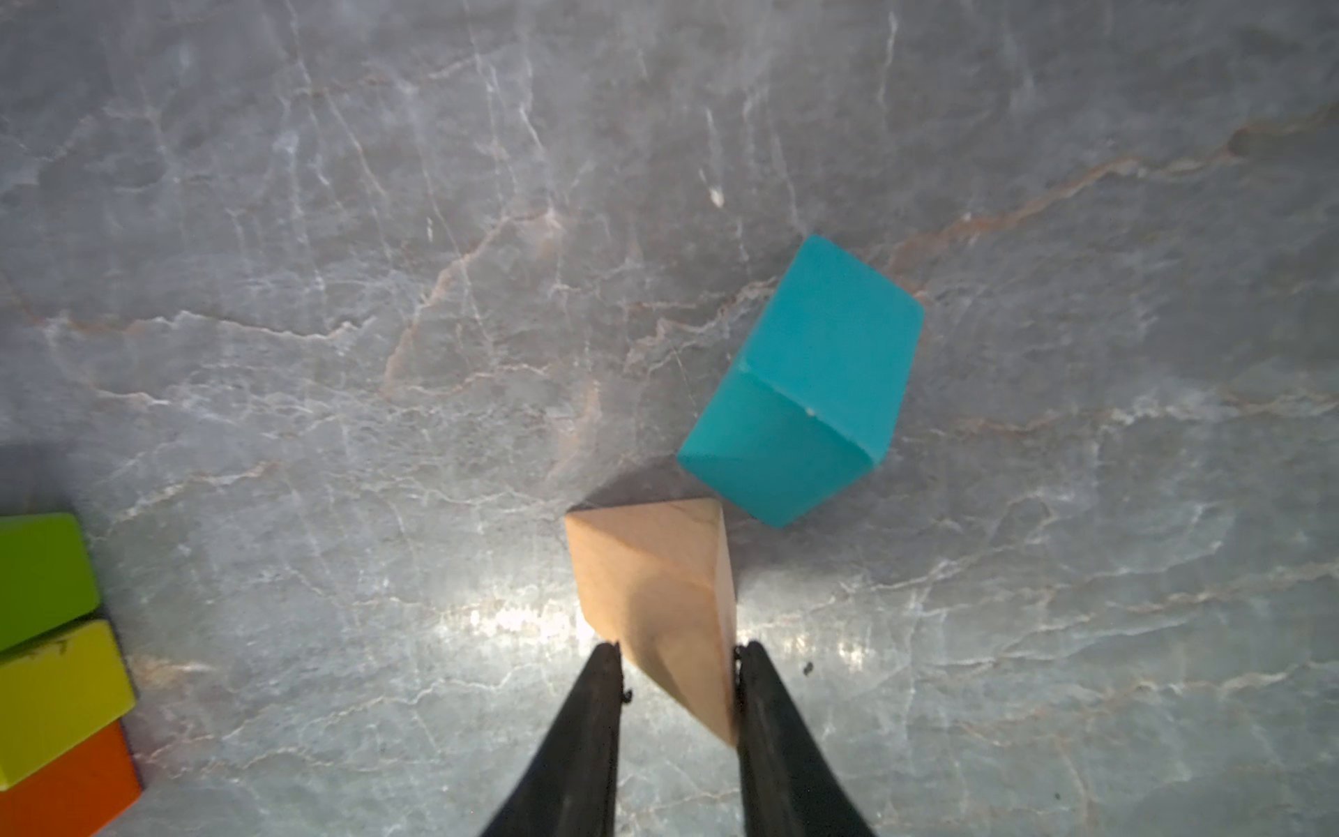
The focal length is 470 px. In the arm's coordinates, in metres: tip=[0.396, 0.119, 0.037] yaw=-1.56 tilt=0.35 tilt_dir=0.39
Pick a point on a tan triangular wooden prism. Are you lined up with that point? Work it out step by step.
Tan triangular wooden prism: at (648, 553)
Going straight down, the gripper lands at: (674, 675)
Offset right in the image ≈ -0.007 m
Offset up in the image ≈ 0.020 m
Image right, in the arm's axes = (cos(yaw), sin(yaw)) = (cos(-1.56), sin(-1.56)) = (0.011, -1.000)
Image up, in the arm's axes = (-sin(yaw), cos(yaw)) = (1.000, 0.011)
Move = offset right × image right + offset up × image up = -0.007 × (0.011, -1.000) + 0.020 × (1.000, 0.011) = (0.020, 0.007) m
Target = tip + move = (0.396, 0.119) + (0.020, 0.007) = (0.416, 0.126) m
Distance to move = √(0.020² + 0.007²) = 0.021 m
Lined up (within 0.02 m)? 0.021 ≥ 0.02, so no
